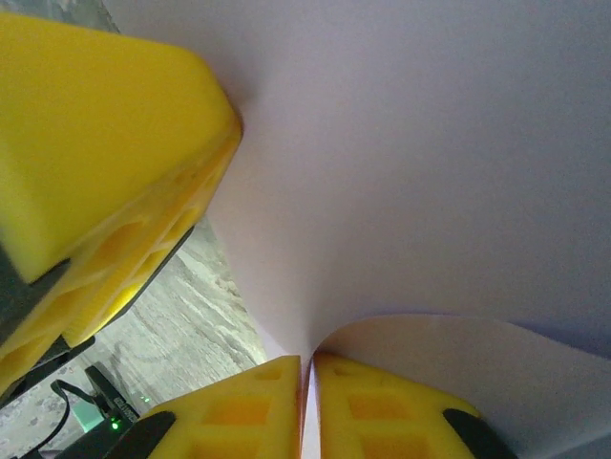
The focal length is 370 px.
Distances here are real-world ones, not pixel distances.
distance from the spot at pixel 358,374 to the spot at pixel 328,219 is roughly 33 mm
The spot at pixel 163,135 is at a depth of 56 mm.
The 3D distance between the spot at pixel 163,135 and the spot at pixel 250,32 comes to 25 mm.
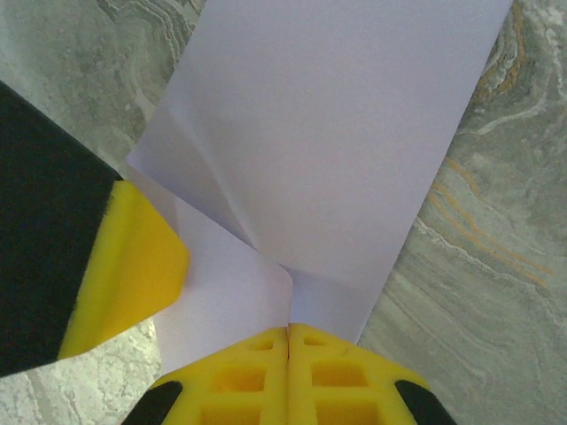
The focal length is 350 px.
distance from the spot at pixel 76,289 to the spot at pixel 53,225 is roughly 13 mm
The spot at pixel 548,389 is at a depth of 88 mm.
The 3D distance between the spot at pixel 68,121 and the spot at pixel 256,34 comes to 82 mm.
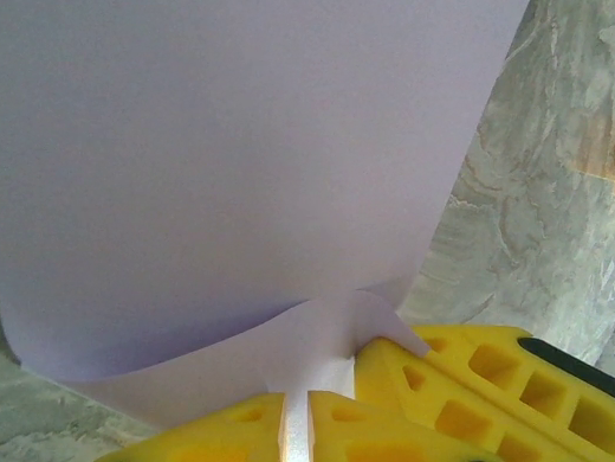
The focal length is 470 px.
distance from the spot at pixel 324,284 to the spot at pixel 104,29 is roughly 67 mm
The spot at pixel 402,143 is at a depth of 102 mm.
The 3D distance between the spot at pixel 292,64 and the spot at pixel 447,215 comes to 74 mm.
